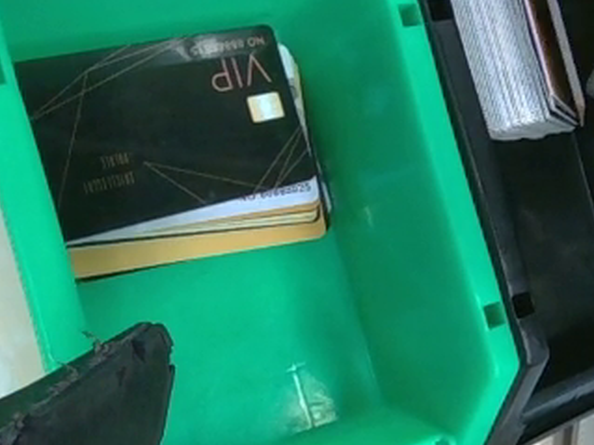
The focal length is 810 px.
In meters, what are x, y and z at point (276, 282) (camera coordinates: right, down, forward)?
(-0.006, 0.021, 0.286)

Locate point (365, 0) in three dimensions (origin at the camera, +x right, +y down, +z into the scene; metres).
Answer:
(0.021, -0.064, 0.234)

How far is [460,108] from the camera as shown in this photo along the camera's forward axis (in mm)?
228

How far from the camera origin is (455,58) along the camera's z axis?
0.230 metres

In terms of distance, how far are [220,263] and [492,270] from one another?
0.098 m

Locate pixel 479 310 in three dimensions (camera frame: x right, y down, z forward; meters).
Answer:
(0.052, 0.025, 0.223)

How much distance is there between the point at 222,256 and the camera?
0.921 feet

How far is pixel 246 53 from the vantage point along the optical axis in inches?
10.37

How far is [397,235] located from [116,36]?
10.2 cm

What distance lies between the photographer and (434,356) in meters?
0.249

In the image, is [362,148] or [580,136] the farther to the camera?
[580,136]

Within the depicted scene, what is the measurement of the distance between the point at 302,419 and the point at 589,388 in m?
0.102

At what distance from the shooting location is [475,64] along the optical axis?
0.837 feet

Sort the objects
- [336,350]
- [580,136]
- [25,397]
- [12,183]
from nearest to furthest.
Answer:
[25,397]
[12,183]
[336,350]
[580,136]

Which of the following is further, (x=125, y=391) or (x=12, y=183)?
(x=12, y=183)

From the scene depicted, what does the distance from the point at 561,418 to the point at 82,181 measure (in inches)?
6.91

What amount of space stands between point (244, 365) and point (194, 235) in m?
0.052

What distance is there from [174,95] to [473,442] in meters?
0.143

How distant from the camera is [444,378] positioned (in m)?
0.245

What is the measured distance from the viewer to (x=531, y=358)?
0.737 feet

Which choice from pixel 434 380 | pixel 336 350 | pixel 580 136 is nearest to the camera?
pixel 434 380

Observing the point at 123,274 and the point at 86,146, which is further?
the point at 123,274

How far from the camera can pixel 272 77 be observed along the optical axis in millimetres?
265
